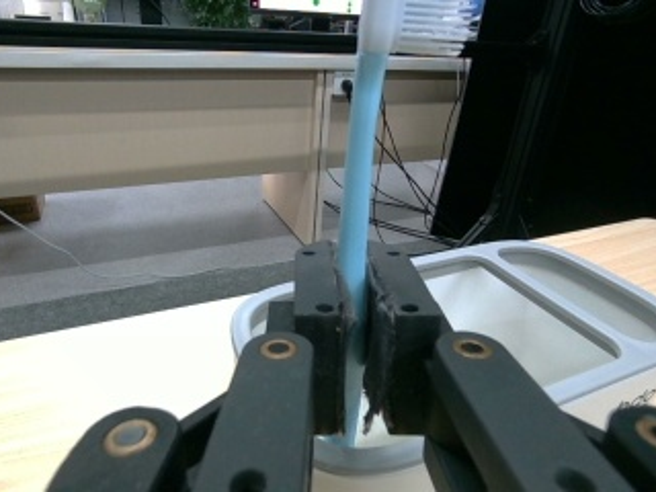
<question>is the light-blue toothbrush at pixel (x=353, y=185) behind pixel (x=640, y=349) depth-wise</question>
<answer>No</answer>
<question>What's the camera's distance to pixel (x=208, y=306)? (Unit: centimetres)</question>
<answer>33.1 cm</answer>
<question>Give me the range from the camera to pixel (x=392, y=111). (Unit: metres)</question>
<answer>1.640 m</answer>
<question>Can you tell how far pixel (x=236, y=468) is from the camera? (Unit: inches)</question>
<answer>1.9 in</answer>
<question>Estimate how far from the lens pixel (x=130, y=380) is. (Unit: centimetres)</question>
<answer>26.0 cm</answer>
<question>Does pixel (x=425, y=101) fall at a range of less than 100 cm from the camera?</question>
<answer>No</answer>
